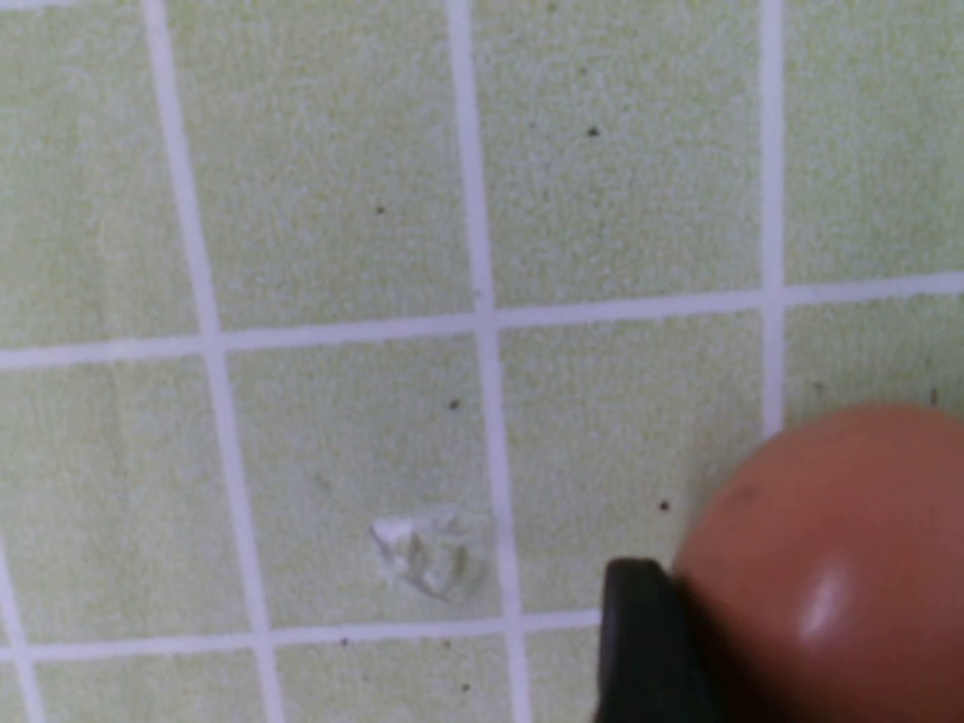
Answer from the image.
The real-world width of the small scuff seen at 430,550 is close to 17 millimeters.
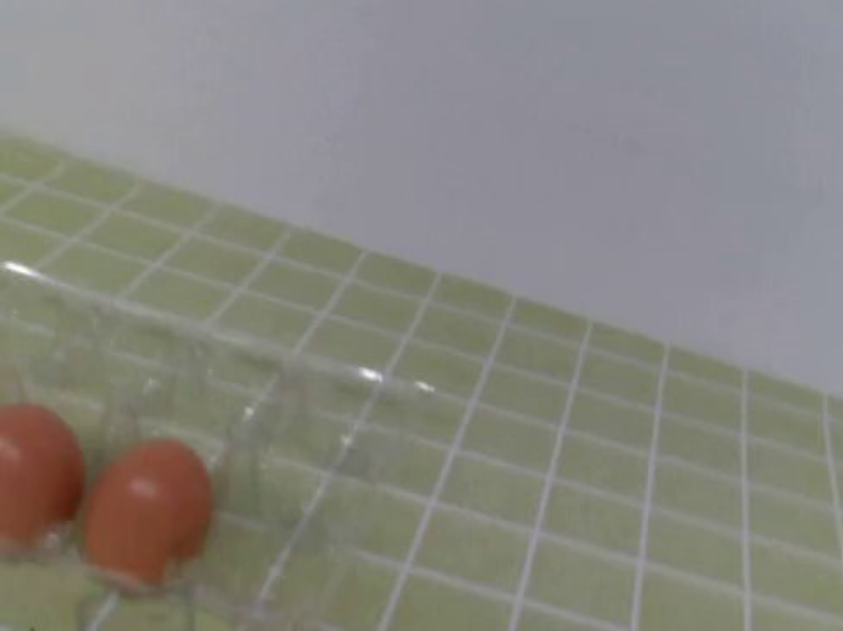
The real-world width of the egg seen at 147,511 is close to 44 millimeters.
